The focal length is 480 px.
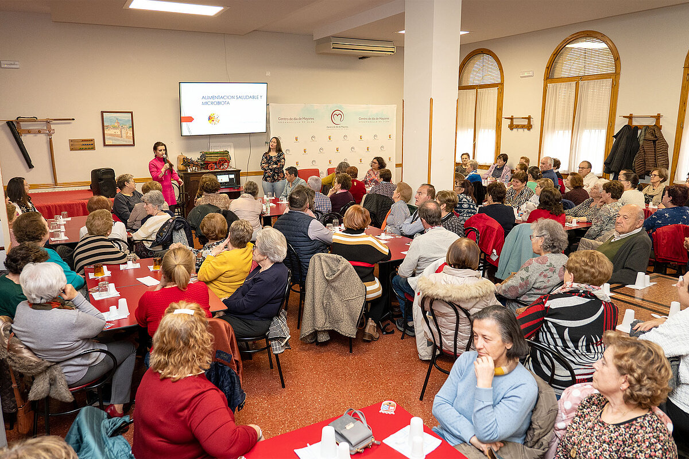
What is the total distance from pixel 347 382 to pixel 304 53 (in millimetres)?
8784

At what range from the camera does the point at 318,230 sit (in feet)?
14.9

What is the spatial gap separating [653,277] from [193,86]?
27.6ft

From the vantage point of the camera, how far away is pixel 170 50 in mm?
9281

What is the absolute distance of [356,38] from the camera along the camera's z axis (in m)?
10.3

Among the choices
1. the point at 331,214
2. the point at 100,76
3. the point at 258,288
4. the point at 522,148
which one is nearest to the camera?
the point at 258,288

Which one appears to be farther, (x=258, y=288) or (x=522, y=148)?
(x=522, y=148)

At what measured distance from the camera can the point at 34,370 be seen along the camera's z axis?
2711 mm

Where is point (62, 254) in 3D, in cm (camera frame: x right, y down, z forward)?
(-288, 25, 488)

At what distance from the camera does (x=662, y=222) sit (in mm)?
5301

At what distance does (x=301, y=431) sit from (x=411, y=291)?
242 centimetres

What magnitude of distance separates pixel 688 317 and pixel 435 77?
4.75 m

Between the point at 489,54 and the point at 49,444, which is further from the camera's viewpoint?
the point at 489,54

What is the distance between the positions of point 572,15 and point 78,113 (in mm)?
9055

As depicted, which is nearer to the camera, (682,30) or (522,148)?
(682,30)

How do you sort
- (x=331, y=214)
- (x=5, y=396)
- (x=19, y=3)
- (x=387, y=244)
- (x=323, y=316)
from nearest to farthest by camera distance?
(x=5, y=396) < (x=323, y=316) < (x=387, y=244) < (x=331, y=214) < (x=19, y=3)

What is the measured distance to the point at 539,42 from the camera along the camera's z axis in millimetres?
10180

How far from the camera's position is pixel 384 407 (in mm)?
2057

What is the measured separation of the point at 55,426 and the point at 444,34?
5.94 meters

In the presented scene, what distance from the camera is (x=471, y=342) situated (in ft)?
10.3

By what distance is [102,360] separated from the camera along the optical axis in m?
2.99

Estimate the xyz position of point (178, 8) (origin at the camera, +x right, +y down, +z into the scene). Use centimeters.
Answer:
(-244, -326, 705)

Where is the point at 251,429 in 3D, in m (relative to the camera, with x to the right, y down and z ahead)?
(-0.36, 0.77, 1.85)
